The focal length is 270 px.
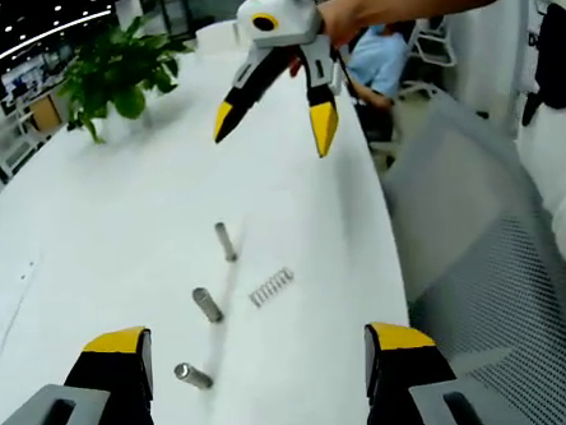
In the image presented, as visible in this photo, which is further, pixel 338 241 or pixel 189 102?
pixel 189 102

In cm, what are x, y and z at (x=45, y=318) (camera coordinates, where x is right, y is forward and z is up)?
(-34.9, 26.3, -16.6)

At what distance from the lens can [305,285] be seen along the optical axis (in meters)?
0.291

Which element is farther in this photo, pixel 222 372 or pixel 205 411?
pixel 222 372

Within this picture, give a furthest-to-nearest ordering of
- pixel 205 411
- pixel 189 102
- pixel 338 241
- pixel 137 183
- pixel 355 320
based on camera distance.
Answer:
pixel 189 102 > pixel 137 183 > pixel 338 241 > pixel 355 320 > pixel 205 411

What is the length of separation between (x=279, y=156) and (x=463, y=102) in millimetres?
2447

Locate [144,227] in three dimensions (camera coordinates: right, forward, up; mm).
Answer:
(-213, 379, -25)

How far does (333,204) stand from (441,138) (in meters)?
0.173

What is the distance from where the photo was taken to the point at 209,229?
1.195 ft

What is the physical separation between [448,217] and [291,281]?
198mm

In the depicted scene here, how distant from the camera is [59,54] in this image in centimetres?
354.3

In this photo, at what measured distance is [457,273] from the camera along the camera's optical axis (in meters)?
0.248

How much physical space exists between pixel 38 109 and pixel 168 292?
15.313 feet

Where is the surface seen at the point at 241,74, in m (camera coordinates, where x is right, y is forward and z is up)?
(-0.047, 0.292, 0.165)

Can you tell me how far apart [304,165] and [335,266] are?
19.6 cm

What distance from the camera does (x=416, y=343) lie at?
3.45 inches

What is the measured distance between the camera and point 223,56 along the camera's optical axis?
3.721ft

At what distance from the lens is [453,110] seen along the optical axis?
26.3 cm

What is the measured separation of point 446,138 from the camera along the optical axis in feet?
0.910

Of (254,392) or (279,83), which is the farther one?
(279,83)

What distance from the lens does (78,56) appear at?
0.454 m

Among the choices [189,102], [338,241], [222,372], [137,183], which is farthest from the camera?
[189,102]

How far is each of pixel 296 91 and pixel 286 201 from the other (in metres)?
0.422
